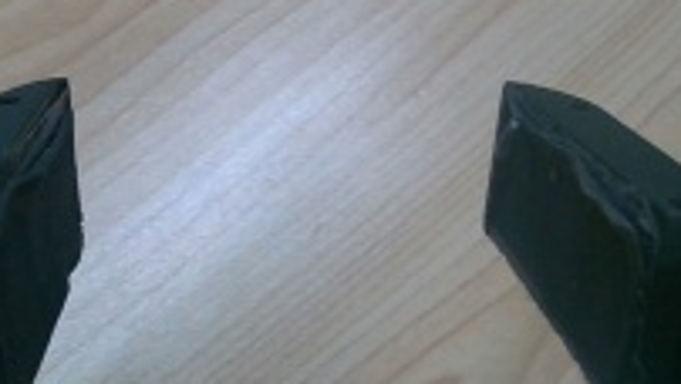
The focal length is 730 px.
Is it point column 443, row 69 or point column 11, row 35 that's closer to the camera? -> Point column 11, row 35.
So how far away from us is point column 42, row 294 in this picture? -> 0.086m.
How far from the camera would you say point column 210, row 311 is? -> 0.151m.
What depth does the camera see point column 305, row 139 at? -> 0.177m.
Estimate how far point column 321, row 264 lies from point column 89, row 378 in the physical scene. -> 0.054m.
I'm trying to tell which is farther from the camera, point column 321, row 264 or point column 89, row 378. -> Point column 321, row 264.
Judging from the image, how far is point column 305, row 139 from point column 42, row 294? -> 0.098m.
